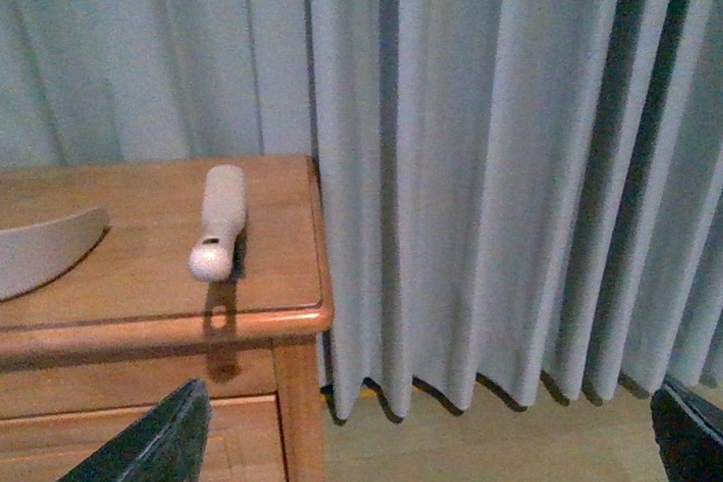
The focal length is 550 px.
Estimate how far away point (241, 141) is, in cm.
80.1
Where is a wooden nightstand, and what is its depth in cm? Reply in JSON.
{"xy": [51, 367], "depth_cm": 45.8}
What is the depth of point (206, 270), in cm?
35.1
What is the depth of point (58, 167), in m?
0.750
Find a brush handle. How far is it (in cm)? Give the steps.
Pixel: (225, 181)
Edges: (201, 220), (242, 228)
Size in the image = sqrt((242 - 201)^2 + (228 - 220)^2) = 42 px
Physical size: about 3.8 cm
Depth = focal length * physical size / size in the image = 550 * 3.8 / 42 = 49.8 cm
